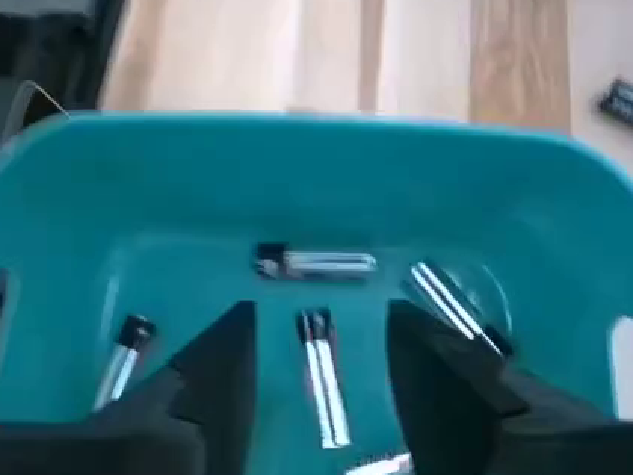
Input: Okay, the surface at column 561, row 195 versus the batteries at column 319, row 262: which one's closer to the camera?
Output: the surface at column 561, row 195
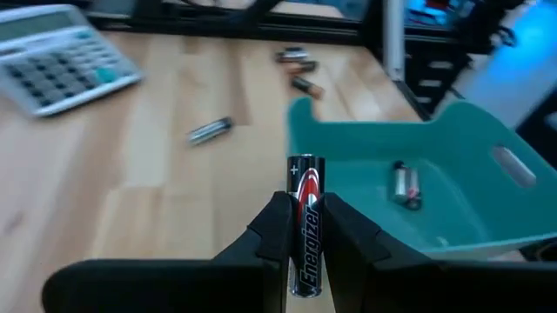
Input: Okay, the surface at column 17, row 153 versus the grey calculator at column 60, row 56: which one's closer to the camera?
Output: the surface at column 17, row 153
